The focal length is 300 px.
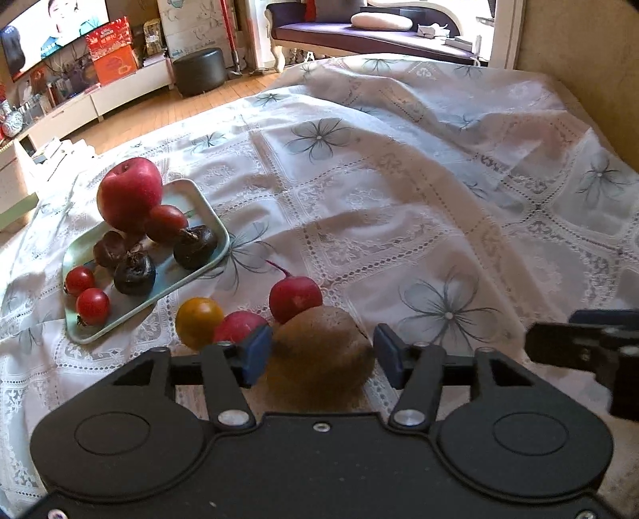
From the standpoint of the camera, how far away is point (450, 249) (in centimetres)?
22.0

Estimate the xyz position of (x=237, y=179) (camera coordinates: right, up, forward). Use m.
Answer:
(-0.093, 0.087, 0.303)

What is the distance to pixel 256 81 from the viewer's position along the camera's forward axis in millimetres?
1823

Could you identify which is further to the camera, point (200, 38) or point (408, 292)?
point (200, 38)

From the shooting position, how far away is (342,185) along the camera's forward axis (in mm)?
276

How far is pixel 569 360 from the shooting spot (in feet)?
0.272

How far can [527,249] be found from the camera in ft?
0.736

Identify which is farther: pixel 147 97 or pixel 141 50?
pixel 147 97

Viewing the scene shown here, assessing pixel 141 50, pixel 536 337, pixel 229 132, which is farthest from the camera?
pixel 141 50

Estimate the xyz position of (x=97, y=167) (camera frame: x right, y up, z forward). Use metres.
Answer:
(-0.437, 0.180, 0.432)

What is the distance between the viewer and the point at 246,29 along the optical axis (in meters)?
1.819

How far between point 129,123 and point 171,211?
2.050 metres

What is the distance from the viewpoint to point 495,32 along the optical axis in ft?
1.251

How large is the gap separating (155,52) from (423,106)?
97.25 inches

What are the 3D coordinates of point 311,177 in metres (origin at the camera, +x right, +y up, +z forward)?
(-0.012, 0.084, 0.296)

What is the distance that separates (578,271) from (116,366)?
39.4 cm

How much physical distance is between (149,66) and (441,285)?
103.90 inches

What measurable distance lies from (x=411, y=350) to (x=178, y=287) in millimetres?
199

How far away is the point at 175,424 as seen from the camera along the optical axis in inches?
2.08

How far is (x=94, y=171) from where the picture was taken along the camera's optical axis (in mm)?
424

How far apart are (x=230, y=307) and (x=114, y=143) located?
1.894 m

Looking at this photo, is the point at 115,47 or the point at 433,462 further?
the point at 115,47

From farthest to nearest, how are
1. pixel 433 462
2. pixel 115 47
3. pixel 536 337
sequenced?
pixel 115 47 > pixel 536 337 > pixel 433 462
